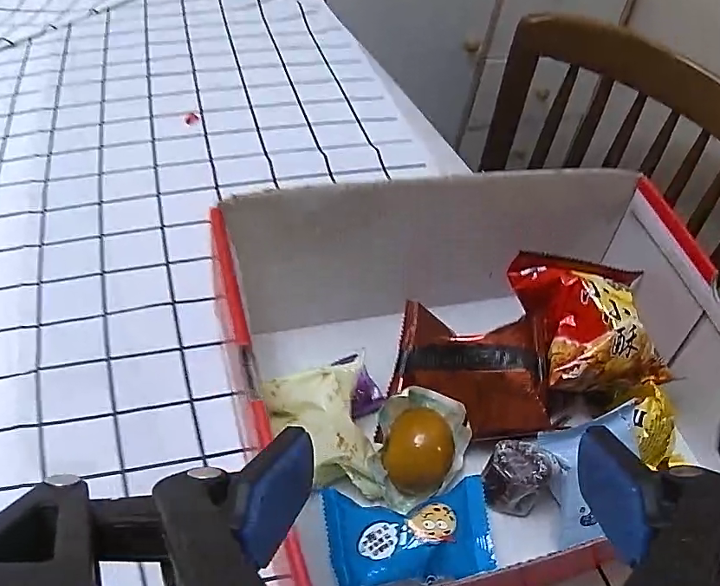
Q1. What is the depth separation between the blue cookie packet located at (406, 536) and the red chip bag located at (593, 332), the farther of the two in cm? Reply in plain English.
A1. by 5.7 cm

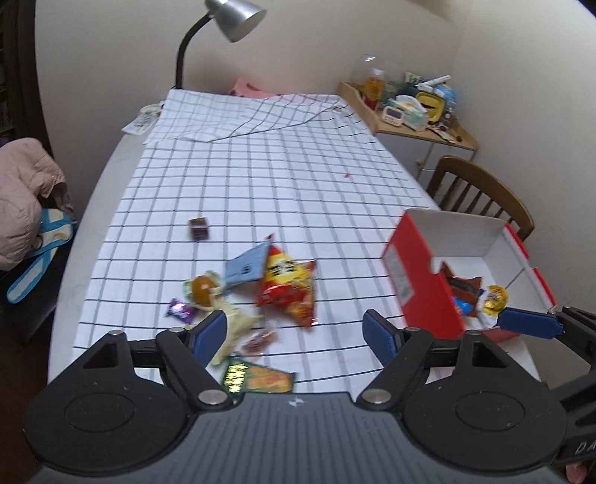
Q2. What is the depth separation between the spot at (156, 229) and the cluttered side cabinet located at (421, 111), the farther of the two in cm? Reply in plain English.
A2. by 46.2 cm

